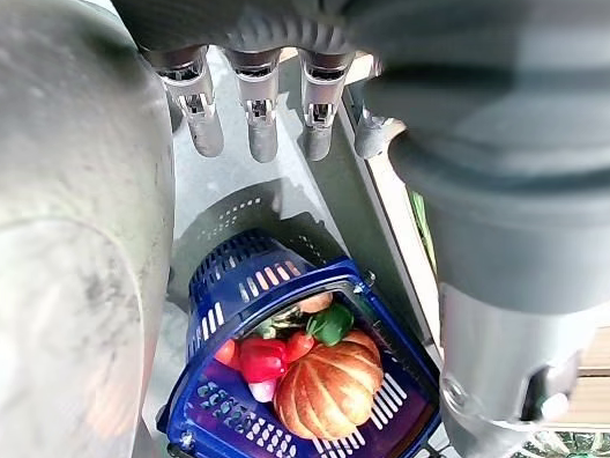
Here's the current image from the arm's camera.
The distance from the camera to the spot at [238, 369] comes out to 63.4cm.
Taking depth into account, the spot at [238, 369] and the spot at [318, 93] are 58.9cm apart.
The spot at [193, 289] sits 64.0cm from the camera.
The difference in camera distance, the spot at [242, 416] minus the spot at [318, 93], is 42.6cm.
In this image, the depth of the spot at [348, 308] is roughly 63.2cm.
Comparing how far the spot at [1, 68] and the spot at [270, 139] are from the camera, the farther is the spot at [270, 139].
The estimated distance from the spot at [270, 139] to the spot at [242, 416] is 53.3cm.
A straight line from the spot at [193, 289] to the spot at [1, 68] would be 58.1cm long.
